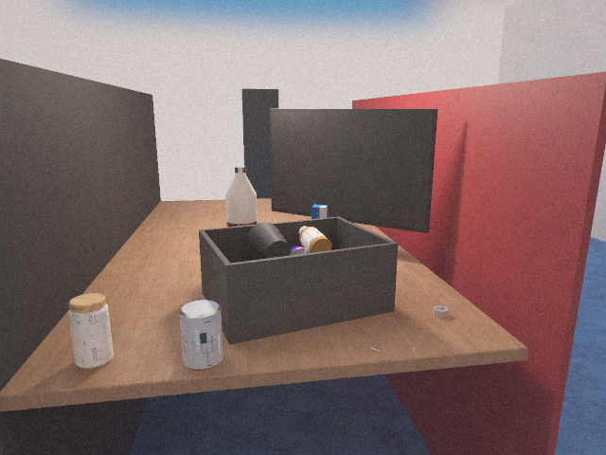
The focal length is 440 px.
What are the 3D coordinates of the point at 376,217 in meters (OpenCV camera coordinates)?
(0.239, -0.032, 1.441)

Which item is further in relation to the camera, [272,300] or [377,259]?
[377,259]

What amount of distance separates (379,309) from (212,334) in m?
0.414

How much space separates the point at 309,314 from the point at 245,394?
1108mm

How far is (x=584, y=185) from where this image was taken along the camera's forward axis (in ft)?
2.696

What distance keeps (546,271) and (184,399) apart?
1.527m

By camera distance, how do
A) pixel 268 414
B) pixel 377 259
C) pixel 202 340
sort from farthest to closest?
pixel 268 414
pixel 377 259
pixel 202 340

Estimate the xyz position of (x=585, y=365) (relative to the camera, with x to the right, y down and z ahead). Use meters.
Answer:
(1.367, 0.667, 2.106)

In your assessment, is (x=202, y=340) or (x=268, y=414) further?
(x=268, y=414)

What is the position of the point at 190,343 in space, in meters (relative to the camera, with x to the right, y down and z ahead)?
(-0.201, 0.209, 0.805)

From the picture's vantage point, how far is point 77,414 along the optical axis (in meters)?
1.106

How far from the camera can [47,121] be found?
3.268 feet

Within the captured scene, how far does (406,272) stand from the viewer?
1.324 metres

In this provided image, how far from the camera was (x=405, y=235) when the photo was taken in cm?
173.1

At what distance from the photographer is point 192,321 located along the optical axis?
31.23 inches

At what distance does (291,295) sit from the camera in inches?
37.04

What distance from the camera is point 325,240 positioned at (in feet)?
3.609

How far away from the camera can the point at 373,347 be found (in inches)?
35.09

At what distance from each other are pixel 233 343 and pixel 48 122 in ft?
2.082

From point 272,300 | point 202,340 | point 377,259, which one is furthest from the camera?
point 377,259

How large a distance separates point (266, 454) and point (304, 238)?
897mm

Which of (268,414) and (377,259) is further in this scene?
(268,414)

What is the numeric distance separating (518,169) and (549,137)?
4.69 inches
